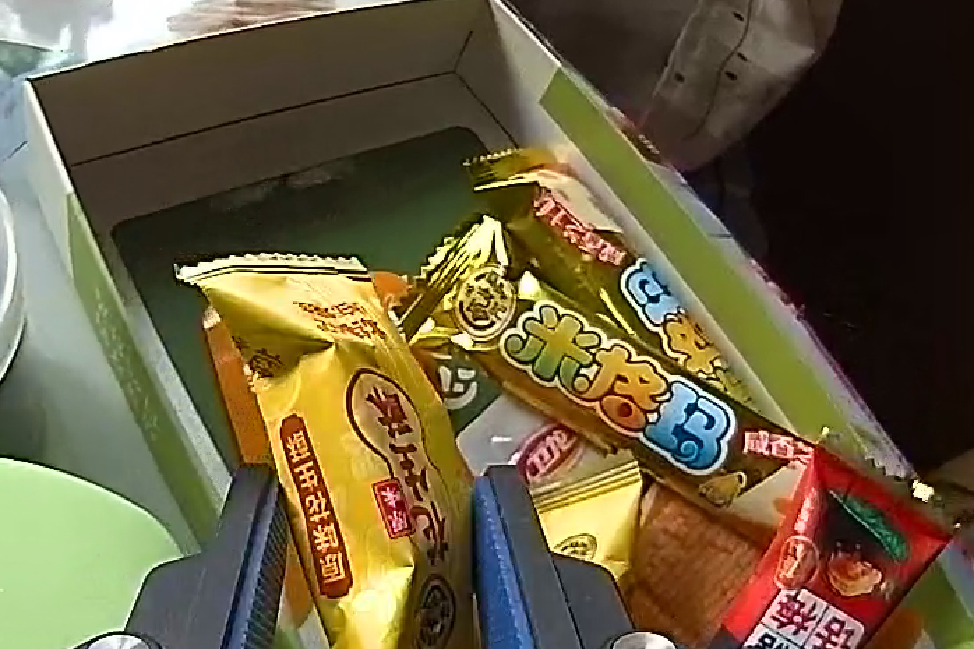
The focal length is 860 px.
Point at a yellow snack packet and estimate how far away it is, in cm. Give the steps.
Location: (363, 448)
Edges: (293, 531), (463, 464)
Span in pixels = √((463 − 293)² + (531 − 464)²) = 183 px
Physical span ≈ 2.5 cm
Depth = focal length × physical span ÷ span in pixels = 860 × 2.5 ÷ 183 = 11.7 cm
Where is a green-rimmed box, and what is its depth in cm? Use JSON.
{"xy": [177, 127], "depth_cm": 23.2}
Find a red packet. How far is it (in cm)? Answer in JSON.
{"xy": [851, 543], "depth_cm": 13.6}
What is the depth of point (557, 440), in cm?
19.6
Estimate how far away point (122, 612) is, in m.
0.107
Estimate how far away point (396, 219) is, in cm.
23.9
